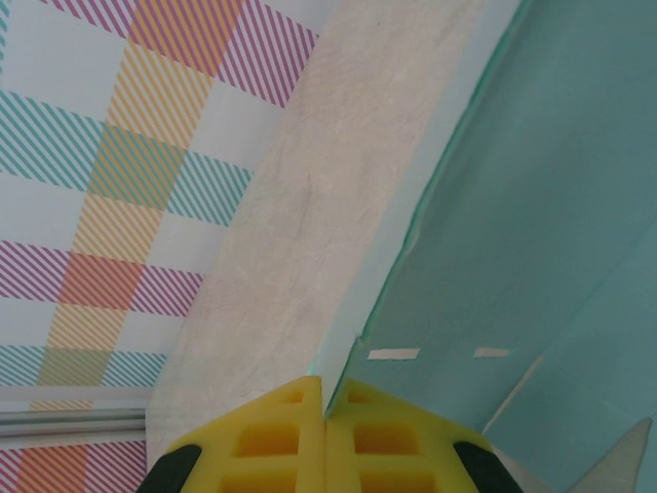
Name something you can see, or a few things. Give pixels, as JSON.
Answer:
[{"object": "paper box", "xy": [534, 205]}]

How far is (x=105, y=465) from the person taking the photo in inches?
25.42

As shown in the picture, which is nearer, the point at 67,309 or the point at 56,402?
the point at 67,309

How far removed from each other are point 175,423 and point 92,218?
0.969 feet

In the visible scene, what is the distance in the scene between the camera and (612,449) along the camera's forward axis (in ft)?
0.48

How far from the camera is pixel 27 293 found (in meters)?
0.51

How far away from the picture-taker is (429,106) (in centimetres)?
26.5

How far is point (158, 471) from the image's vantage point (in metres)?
0.06

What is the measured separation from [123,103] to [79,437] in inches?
21.85

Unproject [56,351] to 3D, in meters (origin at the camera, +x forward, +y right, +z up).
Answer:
(0.578, -0.385, -0.150)

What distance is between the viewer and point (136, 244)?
515 mm

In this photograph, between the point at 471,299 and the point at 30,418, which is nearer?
the point at 471,299

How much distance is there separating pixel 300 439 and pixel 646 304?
5.34 inches

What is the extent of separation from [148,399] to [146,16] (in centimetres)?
57.9

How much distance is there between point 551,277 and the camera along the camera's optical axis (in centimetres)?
12.8

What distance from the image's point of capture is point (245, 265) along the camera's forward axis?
0.46 m

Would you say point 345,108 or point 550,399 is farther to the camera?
point 345,108

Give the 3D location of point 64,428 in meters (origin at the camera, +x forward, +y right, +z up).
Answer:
(0.642, -0.416, -0.291)
